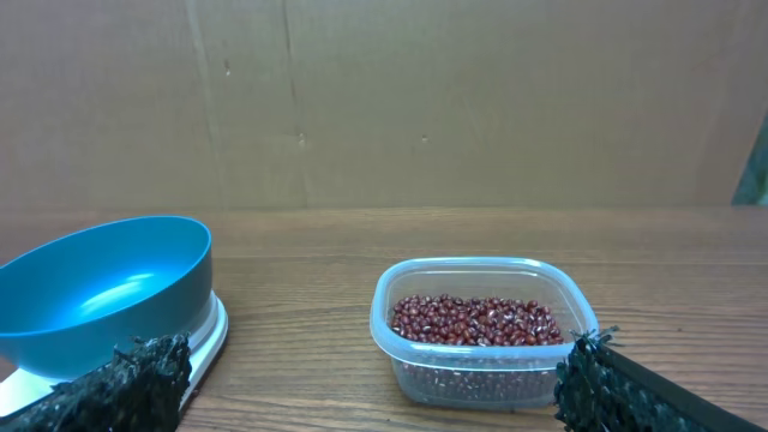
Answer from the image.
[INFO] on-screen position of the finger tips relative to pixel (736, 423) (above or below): Above.
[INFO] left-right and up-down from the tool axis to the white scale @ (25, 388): 27.9 cm left and 17.9 cm down.
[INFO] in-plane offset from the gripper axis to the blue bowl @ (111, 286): 26.2 cm left and 14.7 cm down.
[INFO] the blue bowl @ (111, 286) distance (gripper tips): 38.3 cm.
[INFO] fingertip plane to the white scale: 14.5 cm.
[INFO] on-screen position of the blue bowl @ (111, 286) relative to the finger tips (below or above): Above.
